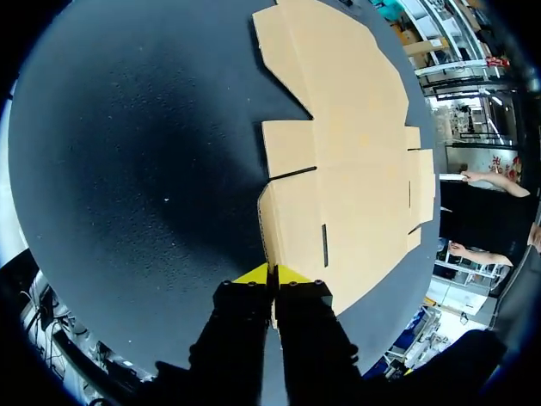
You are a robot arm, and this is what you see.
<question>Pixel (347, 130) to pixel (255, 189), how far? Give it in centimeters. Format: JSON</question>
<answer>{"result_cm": 10}</answer>
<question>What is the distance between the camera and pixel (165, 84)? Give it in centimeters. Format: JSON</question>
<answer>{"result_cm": 8}</answer>
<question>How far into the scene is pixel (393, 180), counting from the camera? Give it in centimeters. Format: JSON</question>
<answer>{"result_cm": 19}</answer>
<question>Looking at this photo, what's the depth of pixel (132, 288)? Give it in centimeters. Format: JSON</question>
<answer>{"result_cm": 9}</answer>
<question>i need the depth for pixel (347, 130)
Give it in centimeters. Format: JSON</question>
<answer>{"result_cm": 14}</answer>
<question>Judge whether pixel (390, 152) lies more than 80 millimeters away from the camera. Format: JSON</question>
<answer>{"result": true}</answer>
